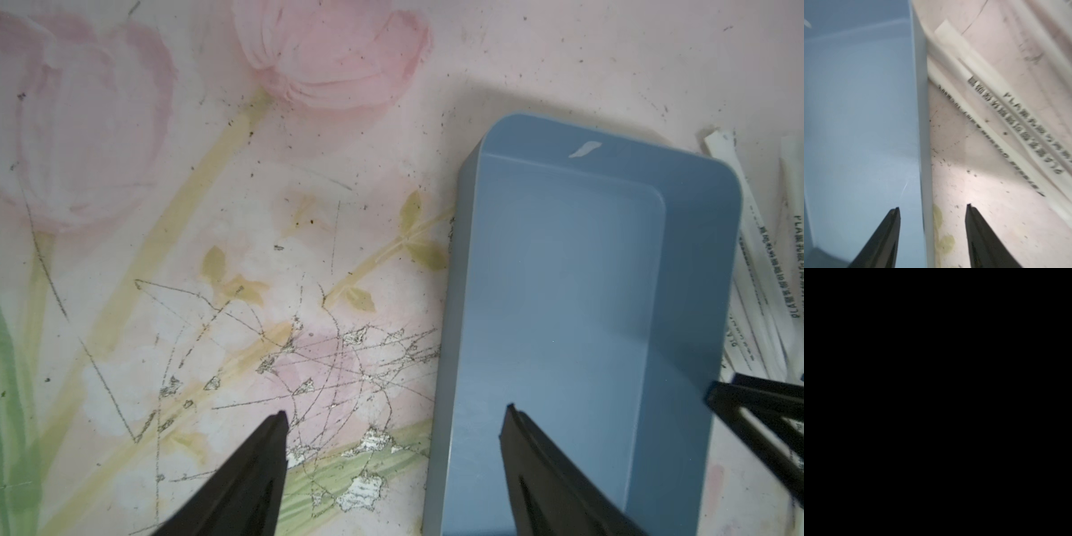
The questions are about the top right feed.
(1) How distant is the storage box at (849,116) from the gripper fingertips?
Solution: 11.4 cm
